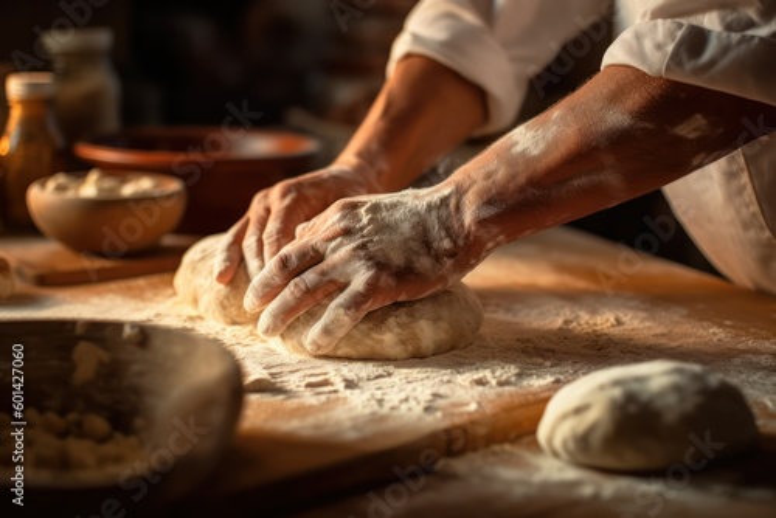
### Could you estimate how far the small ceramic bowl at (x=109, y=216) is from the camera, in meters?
1.47 m.

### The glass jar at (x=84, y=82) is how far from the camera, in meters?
Somewhere near 1.73 m.

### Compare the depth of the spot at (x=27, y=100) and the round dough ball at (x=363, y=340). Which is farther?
The spot at (x=27, y=100), I'd say.

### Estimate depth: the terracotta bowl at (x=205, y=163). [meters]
1.58 m, roughly.

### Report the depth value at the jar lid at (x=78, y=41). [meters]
Estimated at 1.71 m.

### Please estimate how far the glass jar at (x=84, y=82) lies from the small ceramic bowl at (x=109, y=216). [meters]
The distance is about 0.32 m.

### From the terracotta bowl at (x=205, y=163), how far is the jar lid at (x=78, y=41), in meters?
Somewhere around 0.25 m.

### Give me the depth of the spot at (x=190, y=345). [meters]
Approximately 1.08 m.

